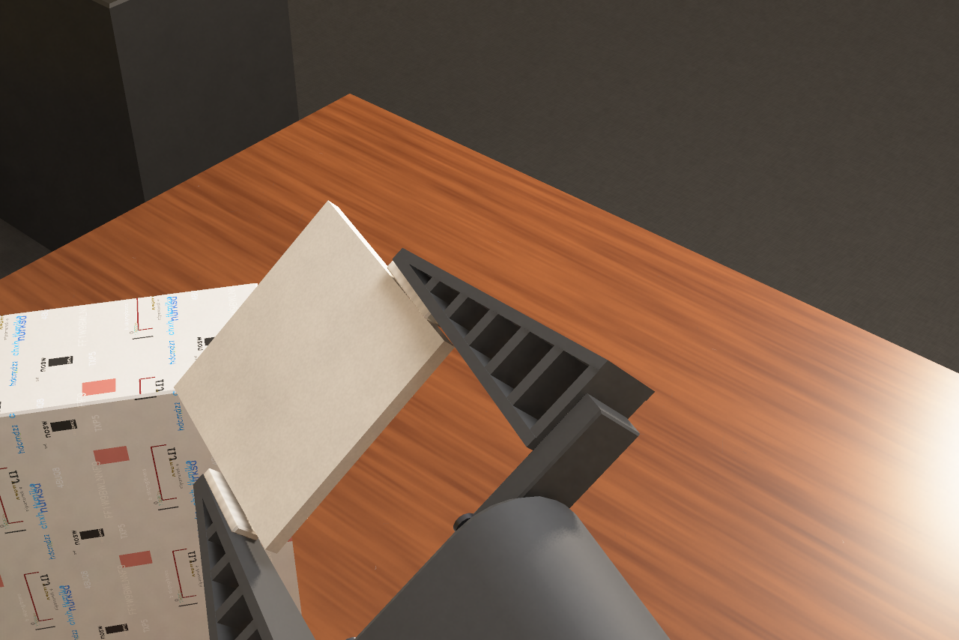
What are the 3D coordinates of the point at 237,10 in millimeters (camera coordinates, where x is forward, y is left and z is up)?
(1953, 341, 438)

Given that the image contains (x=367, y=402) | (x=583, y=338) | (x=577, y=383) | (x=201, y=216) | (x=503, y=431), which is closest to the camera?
(x=577, y=383)

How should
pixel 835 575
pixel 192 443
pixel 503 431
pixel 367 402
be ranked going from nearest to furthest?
pixel 367 402, pixel 192 443, pixel 835 575, pixel 503 431

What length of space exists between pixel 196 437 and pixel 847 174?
2.139 meters

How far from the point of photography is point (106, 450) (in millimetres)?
456

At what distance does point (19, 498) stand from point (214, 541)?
0.171 metres

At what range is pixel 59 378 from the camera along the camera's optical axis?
17.79 inches

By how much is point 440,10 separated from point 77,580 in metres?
2.571

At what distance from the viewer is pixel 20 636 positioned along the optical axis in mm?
502

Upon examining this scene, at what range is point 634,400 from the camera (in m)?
0.273

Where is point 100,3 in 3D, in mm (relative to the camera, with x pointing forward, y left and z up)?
(1792, 491, 410)

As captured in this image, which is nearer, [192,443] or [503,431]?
[192,443]

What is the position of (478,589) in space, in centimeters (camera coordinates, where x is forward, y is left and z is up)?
(24.9, 0.0, -4.9)

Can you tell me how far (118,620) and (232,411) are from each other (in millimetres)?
208

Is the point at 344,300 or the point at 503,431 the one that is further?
the point at 503,431

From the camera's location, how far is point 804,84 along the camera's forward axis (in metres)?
2.698

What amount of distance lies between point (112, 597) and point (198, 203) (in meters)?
0.445

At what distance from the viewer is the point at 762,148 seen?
8.252 ft

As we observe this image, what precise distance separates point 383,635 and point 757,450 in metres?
0.494

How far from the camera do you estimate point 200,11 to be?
6.238 feet

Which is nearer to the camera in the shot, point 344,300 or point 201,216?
point 344,300

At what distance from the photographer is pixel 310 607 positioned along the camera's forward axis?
643mm

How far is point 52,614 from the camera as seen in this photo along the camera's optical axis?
1.636 ft
